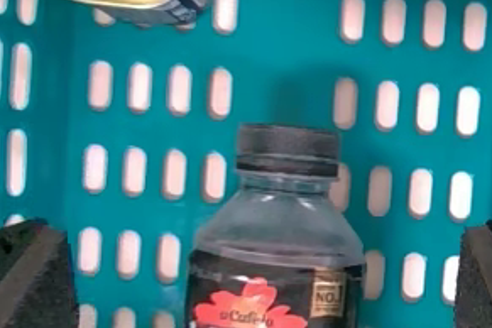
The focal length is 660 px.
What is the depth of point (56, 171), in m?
0.29
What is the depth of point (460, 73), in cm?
29.1
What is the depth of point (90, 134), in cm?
29.6
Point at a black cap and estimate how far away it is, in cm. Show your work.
Position in the image: (267, 147)
Edge pixels: (238, 146), (337, 155)
Apparent size = √((337 - 238)² + (155 - 146)²) = 99 px
True size ≈ 3.7 cm
Distance = focal length · true size / apparent size = 660 · 3.7 / 99 = 24.7 cm
